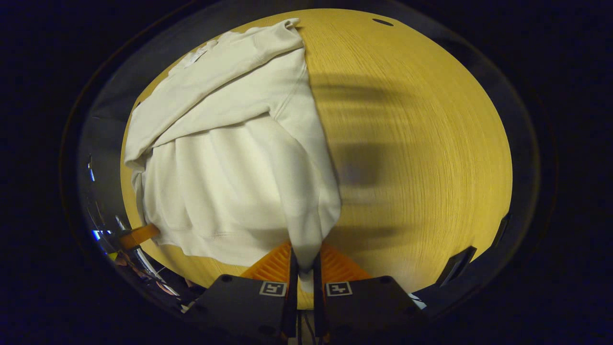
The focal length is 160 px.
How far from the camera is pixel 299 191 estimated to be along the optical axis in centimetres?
12.3

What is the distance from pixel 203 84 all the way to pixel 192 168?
0.124m

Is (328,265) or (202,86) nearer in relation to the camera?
(328,265)

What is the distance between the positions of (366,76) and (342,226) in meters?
0.180

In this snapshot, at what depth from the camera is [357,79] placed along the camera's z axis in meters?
0.127

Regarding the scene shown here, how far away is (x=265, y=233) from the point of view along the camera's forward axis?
13.4 cm

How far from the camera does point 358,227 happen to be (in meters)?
0.131

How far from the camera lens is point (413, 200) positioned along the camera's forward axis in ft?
0.398

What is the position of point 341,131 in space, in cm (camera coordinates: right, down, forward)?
(3.1, -4.6, 13.2)

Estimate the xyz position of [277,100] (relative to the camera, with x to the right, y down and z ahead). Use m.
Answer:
(-0.028, -0.081, 0.127)

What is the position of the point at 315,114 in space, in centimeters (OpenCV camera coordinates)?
(0.7, -6.5, 13.0)

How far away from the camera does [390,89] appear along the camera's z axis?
0.122 metres

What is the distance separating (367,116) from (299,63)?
10.1cm

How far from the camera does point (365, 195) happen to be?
0.424 feet

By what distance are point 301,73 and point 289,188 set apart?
134 mm

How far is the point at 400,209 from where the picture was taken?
124 mm

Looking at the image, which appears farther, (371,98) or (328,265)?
(371,98)

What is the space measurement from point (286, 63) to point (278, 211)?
0.179 m

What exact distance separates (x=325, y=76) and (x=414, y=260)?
0.258 metres

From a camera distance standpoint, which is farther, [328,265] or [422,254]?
[422,254]

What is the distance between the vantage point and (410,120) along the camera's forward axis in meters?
0.120
